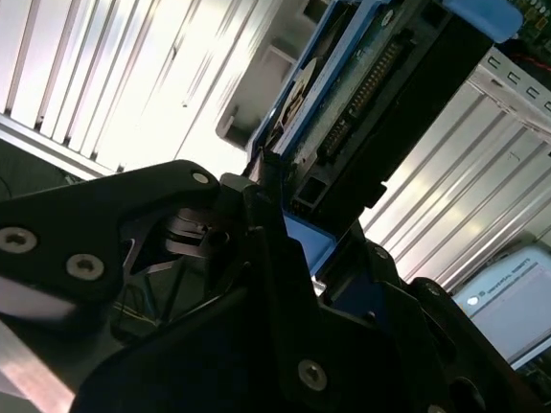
Prompt: Determine whether point 277,378 is located at a distance greater than 3 centimeters from the camera.
Response: Yep

Prompt: Depth estimate for point 180,35, please.
Response: Approx. 46 centimeters

Prompt: Is point 72,83 nearer the camera than point 149,305 is?
Response: Yep

Prompt: Can you estimate how far point 72,83 is from point 180,35?
Response: Approx. 16 centimeters

Prompt: I need to know which of point 515,102 and point 241,308 is farther from the camera.
Response: Point 515,102

